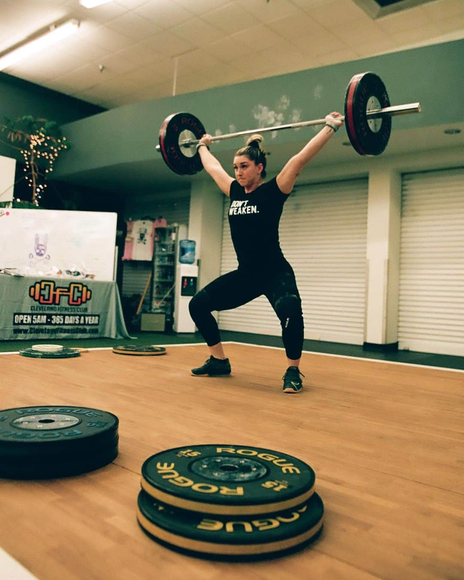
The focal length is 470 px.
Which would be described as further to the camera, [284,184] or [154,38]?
[154,38]

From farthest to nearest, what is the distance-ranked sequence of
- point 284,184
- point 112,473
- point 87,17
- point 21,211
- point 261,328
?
1. point 261,328
2. point 87,17
3. point 21,211
4. point 284,184
5. point 112,473

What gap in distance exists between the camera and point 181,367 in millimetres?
3115

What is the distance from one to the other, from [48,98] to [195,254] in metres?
3.94

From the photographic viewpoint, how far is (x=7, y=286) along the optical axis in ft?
14.6

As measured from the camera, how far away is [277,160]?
6.31m

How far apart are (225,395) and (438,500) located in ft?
4.19

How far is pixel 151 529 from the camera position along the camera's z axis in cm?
88

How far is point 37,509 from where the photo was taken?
101 cm

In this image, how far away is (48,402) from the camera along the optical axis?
1.94 meters

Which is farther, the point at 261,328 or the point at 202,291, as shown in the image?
the point at 261,328

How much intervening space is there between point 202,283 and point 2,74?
4688 millimetres

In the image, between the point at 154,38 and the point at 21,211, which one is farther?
the point at 154,38

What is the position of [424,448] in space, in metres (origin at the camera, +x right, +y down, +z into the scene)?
(0.64, 0.53, 1.58)

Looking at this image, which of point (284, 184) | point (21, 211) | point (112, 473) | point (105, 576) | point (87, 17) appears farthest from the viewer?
point (87, 17)

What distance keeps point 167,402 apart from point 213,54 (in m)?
6.10

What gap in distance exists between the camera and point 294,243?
7.16 m

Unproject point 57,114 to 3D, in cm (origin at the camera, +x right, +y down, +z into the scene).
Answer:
(-309, -312, 841)

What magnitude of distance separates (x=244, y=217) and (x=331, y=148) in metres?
3.56

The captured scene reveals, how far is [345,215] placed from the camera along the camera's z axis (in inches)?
261

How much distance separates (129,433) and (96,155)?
21.2 feet

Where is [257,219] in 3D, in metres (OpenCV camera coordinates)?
(0.14, -0.37, 2.51)

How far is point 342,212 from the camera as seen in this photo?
668 centimetres
